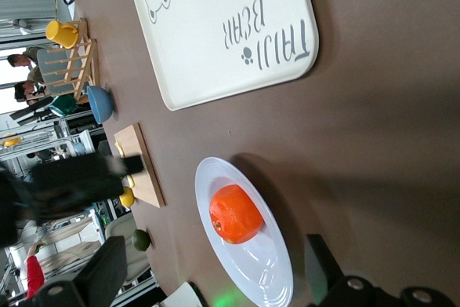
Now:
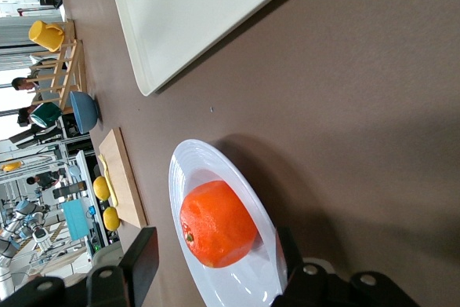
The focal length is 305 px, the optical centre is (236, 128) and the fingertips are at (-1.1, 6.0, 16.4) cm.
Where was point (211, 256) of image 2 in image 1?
[232, 237]
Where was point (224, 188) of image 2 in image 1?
[240, 192]
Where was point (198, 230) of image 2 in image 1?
[224, 220]
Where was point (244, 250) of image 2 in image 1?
[254, 232]
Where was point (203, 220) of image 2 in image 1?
[227, 214]
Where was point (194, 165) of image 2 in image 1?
[217, 173]
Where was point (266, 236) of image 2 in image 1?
[270, 224]
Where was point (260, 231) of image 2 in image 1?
[266, 222]
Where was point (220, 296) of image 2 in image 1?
[236, 262]
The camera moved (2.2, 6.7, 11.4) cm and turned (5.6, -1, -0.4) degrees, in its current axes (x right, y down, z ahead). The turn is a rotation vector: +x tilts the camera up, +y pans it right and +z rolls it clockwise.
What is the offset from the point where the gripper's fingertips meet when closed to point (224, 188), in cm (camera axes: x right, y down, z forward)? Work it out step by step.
In image 1: (240, 192)
Lens distortion: small
Without the rotation = (240, 192) rotated by (-5.6, 1, 0.4) degrees = (245, 224)
Parallax in y = 224 - 188 = 36 px
Pixels from centre = 224 - 128 = 96 px
Depth = (focal length * move down - pixels from centre * move ahead) / parallax = (305 * 6.7 - 96 * 11.4) / 36 = (2043.5 - 1094.4) / 36 = 949.1 / 36 = 26.4 cm
Right of the camera = (x - centre x) * depth / focal length = (224 - 236) * 26.4 / 305 = -1.0 cm
Down from the camera = (y - centre y) * depth / focal length = (188 - 128) * 26.4 / 305 = 5.2 cm
From the fingertips = (right, down, depth) - fingertips = (-1.0, 5.2, 26.4) - (-1.1, 6.0, 16.4) = (0.1, -0.8, 10.0) cm
If I closed now, would that point be between the fingertips? no
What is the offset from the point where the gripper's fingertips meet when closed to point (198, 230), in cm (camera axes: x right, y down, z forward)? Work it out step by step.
In image 1: (224, 220)
Lens distortion: small
Without the rotation = (224, 220) rotated by (-5.6, 1, 0.4) degrees = (228, 253)
Parallax in x = 228 - 198 = 30 px
Pixels from centre = 228 - 236 = -8 px
Depth = (focal length * move right - pixels from centre * move ahead) / parallax = (305 * 2.2 - (-8) * 11.4) / 30 = (671 - (-91.2)) / 30 = 762.2 / 30 = 25.4 cm
Right of the camera = (x - centre x) * depth / focal length = (198 - 236) * 25.4 / 305 = -3.2 cm
Down from the camera = (y - centre y) * depth / focal length = (230 - 128) * 25.4 / 305 = 8.5 cm
From the fingertips = (right, down, depth) - fingertips = (-3.2, 8.5, 25.4) - (-1.1, 6.0, 16.4) = (-2.1, 2.5, 9.0) cm
If I closed now, would that point be between the fingertips? no
